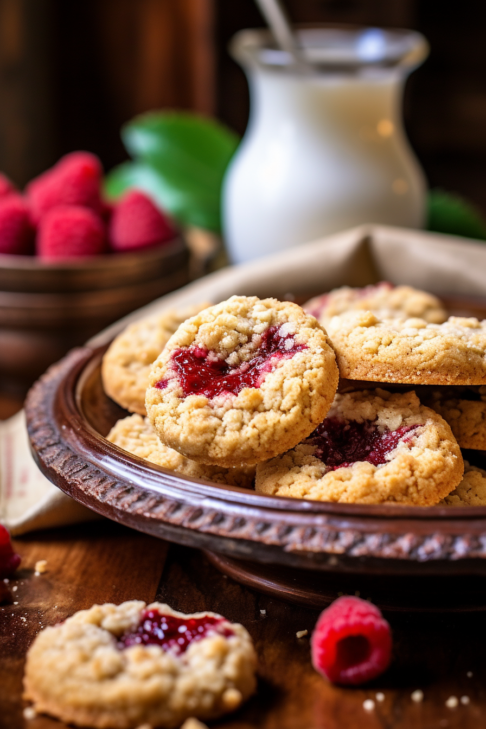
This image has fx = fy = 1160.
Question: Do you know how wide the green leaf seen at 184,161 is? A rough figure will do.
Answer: 5 centimeters.

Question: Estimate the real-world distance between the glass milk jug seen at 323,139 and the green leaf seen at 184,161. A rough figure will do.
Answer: 13 centimeters.

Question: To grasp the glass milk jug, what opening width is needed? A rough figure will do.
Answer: 12 centimeters.

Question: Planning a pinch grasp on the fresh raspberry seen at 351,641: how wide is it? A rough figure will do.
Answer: 2 centimeters.

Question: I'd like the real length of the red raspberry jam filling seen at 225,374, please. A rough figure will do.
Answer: 5 centimeters.

